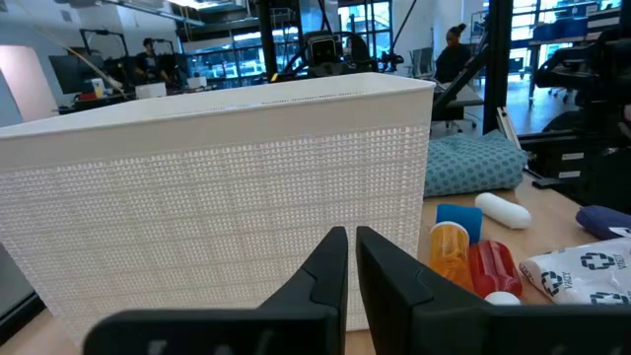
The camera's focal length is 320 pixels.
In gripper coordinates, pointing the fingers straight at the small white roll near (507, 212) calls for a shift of 25 centimeters to the right and 13 centimeters down.
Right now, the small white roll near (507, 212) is 41 centimeters from the gripper tips.
